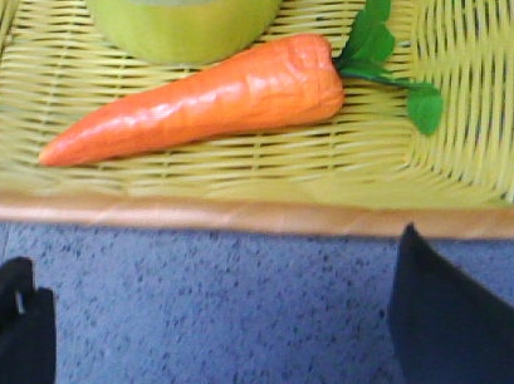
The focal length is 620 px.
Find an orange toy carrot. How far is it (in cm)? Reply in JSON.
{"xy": [283, 80], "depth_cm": 27.1}
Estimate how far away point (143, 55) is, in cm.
31.3
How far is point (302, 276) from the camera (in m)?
0.284
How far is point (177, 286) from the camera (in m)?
0.284
